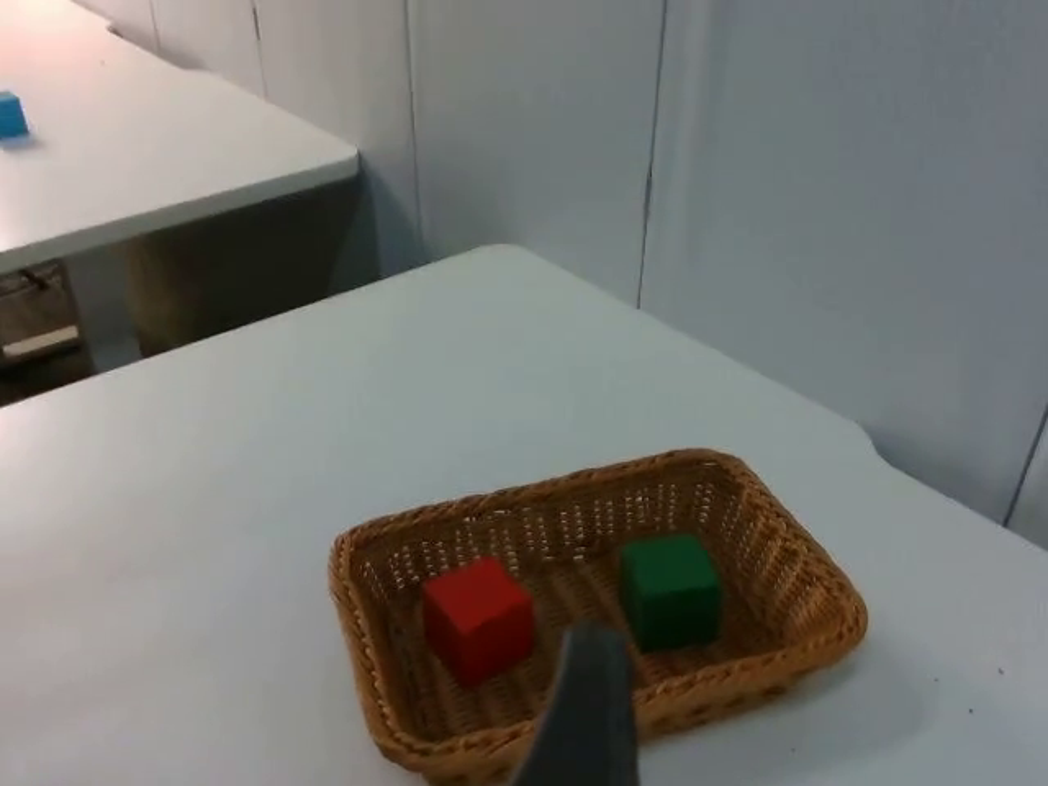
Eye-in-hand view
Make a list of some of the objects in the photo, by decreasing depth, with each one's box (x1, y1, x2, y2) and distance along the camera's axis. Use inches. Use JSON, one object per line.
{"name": "brown wicker basket", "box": [329, 450, 866, 783], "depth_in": 24.8}
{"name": "green cube", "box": [619, 534, 722, 652], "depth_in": 23.7}
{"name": "red cube", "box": [422, 558, 535, 686], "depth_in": 22.9}

